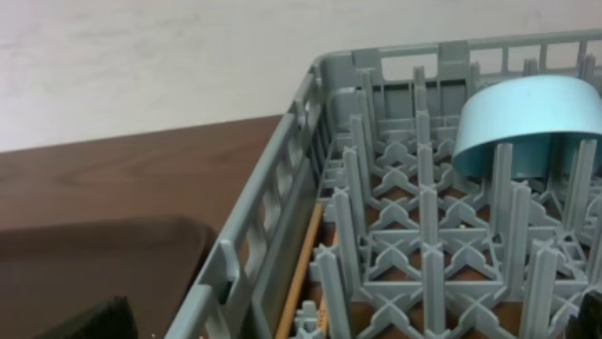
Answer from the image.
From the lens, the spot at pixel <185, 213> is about 17.8 in away.
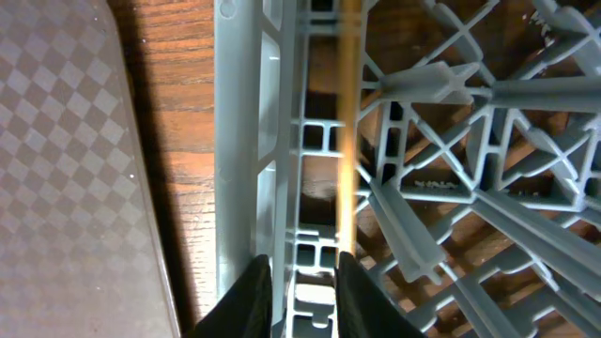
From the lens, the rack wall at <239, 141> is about 3.0 in away.
